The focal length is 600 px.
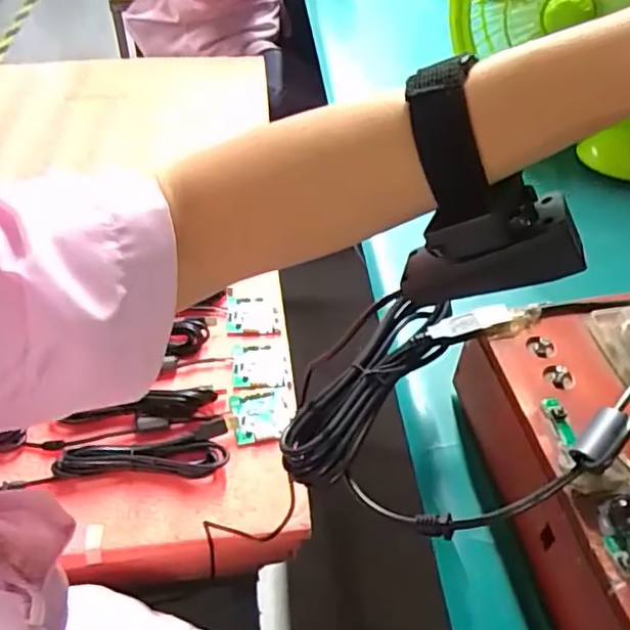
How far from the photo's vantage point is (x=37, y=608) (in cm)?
25.5

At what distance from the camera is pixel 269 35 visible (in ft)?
4.30

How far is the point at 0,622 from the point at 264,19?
1279 millimetres

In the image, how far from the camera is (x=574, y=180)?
0.61 m

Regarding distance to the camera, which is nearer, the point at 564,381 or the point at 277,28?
the point at 564,381

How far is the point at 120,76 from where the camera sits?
1.08 metres

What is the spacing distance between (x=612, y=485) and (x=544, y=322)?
0.11 meters

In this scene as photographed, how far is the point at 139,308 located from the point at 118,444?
0.35 meters

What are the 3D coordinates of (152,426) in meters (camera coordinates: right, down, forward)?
(-0.154, 0.106, 0.573)

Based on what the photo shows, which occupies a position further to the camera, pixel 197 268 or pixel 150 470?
pixel 150 470

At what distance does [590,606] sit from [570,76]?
25.4cm

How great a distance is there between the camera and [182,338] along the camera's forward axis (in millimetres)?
641

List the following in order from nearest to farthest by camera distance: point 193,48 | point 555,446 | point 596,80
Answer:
1. point 596,80
2. point 555,446
3. point 193,48

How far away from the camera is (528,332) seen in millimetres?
354

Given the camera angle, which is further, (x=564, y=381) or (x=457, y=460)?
(x=457, y=460)

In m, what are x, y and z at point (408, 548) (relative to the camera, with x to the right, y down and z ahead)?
(0.148, 0.368, 0.951)

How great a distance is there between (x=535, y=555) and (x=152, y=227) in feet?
0.85

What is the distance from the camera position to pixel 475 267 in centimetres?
24.0

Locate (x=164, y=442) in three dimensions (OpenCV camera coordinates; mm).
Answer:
(-139, 118, 557)

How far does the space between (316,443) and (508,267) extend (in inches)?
5.82

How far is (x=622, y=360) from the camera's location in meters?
0.34

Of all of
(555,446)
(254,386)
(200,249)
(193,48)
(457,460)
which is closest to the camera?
(200,249)

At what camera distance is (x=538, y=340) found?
13.71 inches
